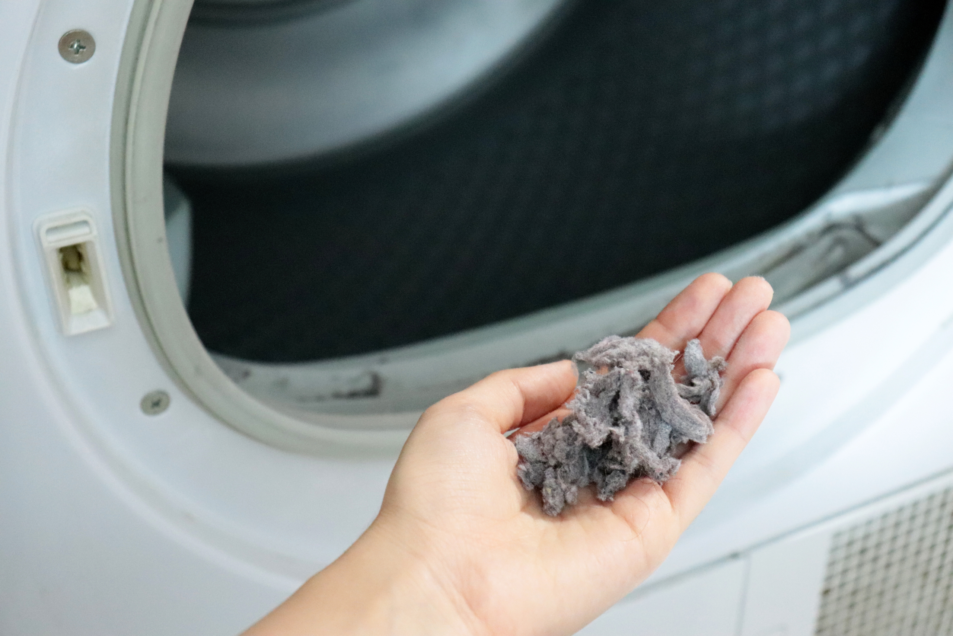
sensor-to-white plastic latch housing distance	25 inches.
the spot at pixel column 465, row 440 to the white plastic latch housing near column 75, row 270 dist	9 inches.
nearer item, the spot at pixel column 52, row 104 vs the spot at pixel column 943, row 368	The spot at pixel column 52, row 104.
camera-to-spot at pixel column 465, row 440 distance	25 inches.
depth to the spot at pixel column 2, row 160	23 inches.
